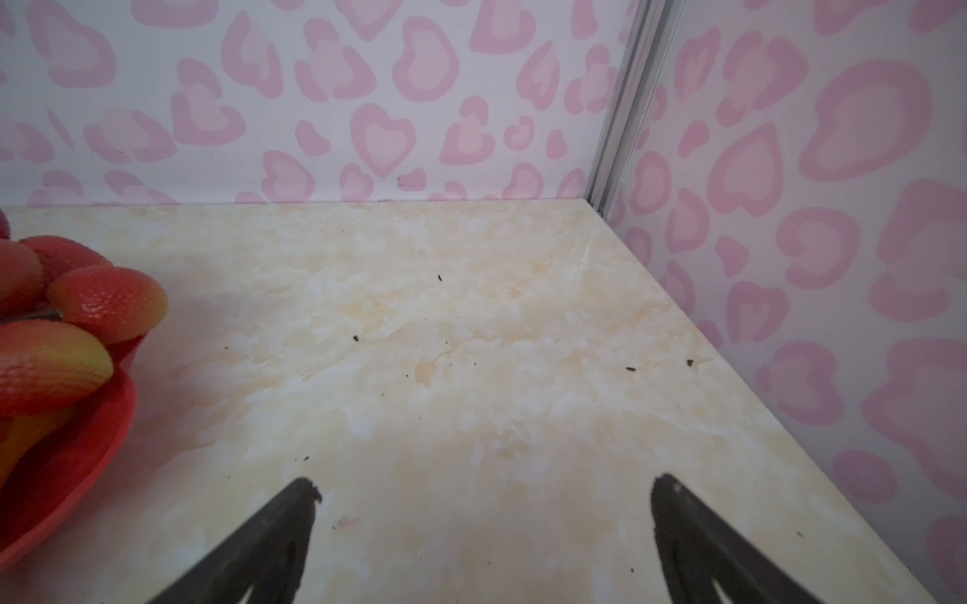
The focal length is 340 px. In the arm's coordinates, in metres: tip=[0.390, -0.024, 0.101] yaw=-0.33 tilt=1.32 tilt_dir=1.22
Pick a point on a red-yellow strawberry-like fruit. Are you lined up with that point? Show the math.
Red-yellow strawberry-like fruit: at (112, 300)
Where the gripper would land if lowered straight down: (462, 585)
Error right in the picture ≈ -0.172 m
Error up in the picture ≈ 0.086 m
Picture right, in the arm's axes = (cos(yaw), sin(yaw)) = (cos(-0.33), sin(-0.33)) = (0.946, -0.324)
Picture up, in the arm's axes = (-sin(yaw), cos(yaw)) = (0.324, 0.946)
Move = error right * picture right + error up * picture up = -0.172 * (0.946, -0.324) + 0.086 * (0.324, 0.946) = (-0.135, 0.137) m
New position = tip + move = (0.390, -0.024) + (-0.135, 0.137) = (0.255, 0.113) m
Length of the move = sqrt((-0.135)^2 + 0.137^2) = 0.192 m
Lined up (within 0.02 m)? 0.192 >= 0.02, so no
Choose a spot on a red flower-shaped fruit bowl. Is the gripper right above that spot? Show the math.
Red flower-shaped fruit bowl: at (82, 439)
Where the gripper would land if lowered straight down: (462, 585)
Error right in the picture ≈ -0.163 m
Error up in the picture ≈ 0.036 m
Picture right, in the arm's axes = (cos(yaw), sin(yaw)) = (cos(-0.33), sin(-0.33)) = (0.946, -0.324)
Picture up, in the arm's axes = (-sin(yaw), cos(yaw)) = (0.324, 0.946)
Move = error right * picture right + error up * picture up = -0.163 * (0.946, -0.324) + 0.036 * (0.324, 0.946) = (-0.143, 0.087) m
New position = tip + move = (0.390, -0.024) + (-0.143, 0.087) = (0.247, 0.063) m
Length of the move = sqrt((-0.143)^2 + 0.087^2) = 0.167 m
Lined up (within 0.02 m)? 0.167 >= 0.02, so no
